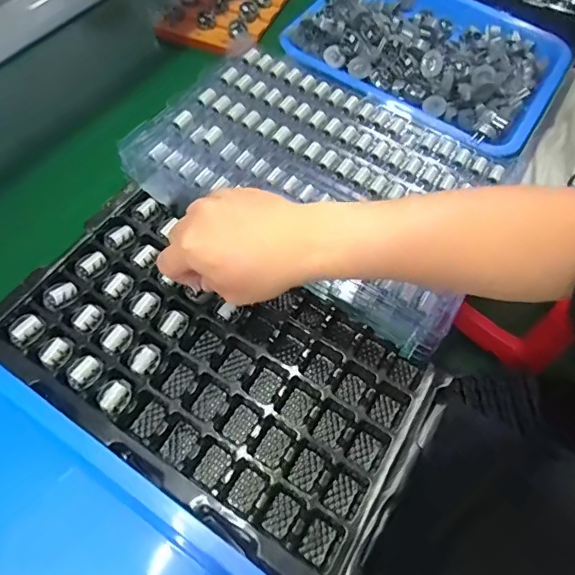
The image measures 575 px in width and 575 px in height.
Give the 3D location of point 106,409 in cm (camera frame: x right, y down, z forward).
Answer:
(-14.5, 9.7, 37.7)

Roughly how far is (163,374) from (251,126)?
27.3 cm

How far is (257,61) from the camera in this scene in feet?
1.739

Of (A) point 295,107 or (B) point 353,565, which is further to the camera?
(A) point 295,107

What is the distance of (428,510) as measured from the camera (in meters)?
0.428

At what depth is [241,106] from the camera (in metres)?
0.497

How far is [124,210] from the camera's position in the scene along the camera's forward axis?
17.68 inches

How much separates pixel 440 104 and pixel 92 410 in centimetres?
48.8

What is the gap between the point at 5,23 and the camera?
1.297 meters

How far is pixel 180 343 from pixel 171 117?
24.9 centimetres

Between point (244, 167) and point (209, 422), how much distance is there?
0.841 ft

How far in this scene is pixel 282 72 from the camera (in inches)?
20.56

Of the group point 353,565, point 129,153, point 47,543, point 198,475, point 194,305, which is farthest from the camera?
point 47,543

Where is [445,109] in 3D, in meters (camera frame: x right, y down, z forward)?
(0.191, -0.216, 0.531)

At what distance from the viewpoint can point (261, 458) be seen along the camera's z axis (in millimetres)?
384

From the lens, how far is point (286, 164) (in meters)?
0.473

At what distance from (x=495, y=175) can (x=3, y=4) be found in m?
1.506

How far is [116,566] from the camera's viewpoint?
0.604 metres

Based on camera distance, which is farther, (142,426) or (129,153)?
(129,153)

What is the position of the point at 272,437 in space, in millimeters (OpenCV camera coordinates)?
(-13, 126, 393)

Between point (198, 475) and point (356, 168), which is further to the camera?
point (356, 168)

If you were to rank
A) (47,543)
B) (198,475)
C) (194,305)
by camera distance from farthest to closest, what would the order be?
(47,543) → (194,305) → (198,475)

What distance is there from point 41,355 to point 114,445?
106 millimetres
